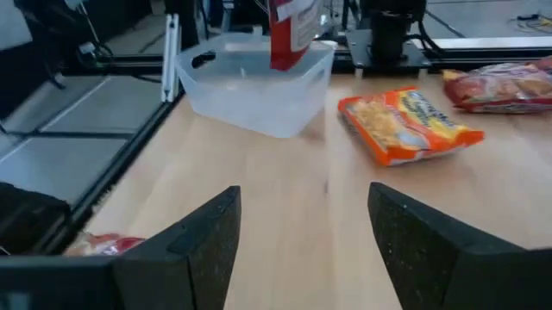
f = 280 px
Q1. Were the red Maruchan noodle packet @ 294,14 and the orange packet @ 409,133 swapped, would the camera then see the orange packet @ 409,133 to the left or right of the red Maruchan noodle packet @ 294,14? Answer in JSON.
A1. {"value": "left"}

Q2. Shifting my gaze from the orange packet @ 409,133 to the red Maruchan noodle packet @ 294,14 in this shot, do my eyes move left or right? Answer in JSON.
A2. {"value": "left"}

Q3. If your eyes travel down the frame, which of the orange packet @ 409,133 or the red Maruchan noodle packet @ 294,14 is the final one they meet? Answer in JSON.
A3. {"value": "the orange packet"}

